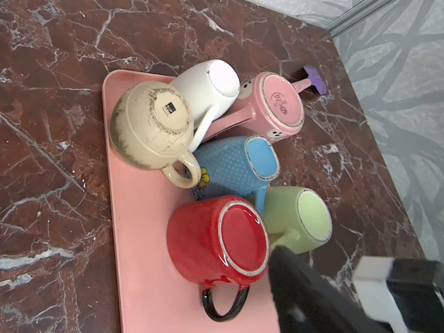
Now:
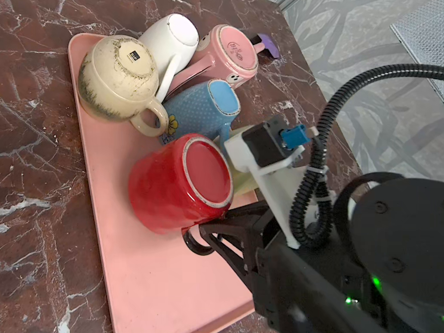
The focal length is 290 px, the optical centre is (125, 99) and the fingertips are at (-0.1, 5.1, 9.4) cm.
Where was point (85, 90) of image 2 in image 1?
[117, 138]
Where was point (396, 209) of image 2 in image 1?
out of view
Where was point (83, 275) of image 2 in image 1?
out of view
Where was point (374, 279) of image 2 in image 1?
out of view
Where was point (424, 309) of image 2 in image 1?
out of view
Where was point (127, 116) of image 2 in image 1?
[157, 167]
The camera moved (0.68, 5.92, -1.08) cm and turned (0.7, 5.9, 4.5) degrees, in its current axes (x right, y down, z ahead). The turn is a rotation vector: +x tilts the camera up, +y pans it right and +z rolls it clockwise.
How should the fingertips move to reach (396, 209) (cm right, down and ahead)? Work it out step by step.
Same point in image 1: out of view, so can't triangulate
Estimated depth ≈ 15.1 cm
Right of the camera ≈ 14.1 cm
Down from the camera ≈ 5.4 cm
Offset = (right, down, depth) - fingertips = (14.1, 5.4, 15.1) - (-0.1, 5.1, 9.4) = (14.2, 0.3, 5.7) cm
Between the fingers? no
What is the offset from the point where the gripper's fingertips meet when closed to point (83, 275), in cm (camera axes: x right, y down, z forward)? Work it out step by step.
Same point in image 1: out of view, so can't triangulate
Estimated depth ≈ 30.1 cm
Right of the camera ≈ -4.4 cm
Down from the camera ≈ 17.1 cm
Offset = (right, down, depth) - fingertips = (-4.4, 17.1, 30.1) - (-0.1, 5.1, 9.4) = (-4.3, 12.0, 20.7) cm
Between the fingers? no
